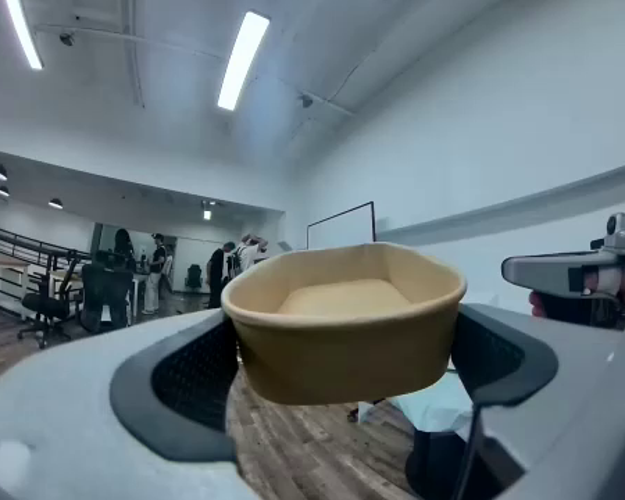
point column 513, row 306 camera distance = 0.97 metres.
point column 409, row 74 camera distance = 1.51 metres.
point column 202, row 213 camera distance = 5.91 metres.
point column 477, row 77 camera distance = 0.93 metres.
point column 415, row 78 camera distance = 1.45 metres.
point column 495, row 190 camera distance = 0.96 metres.
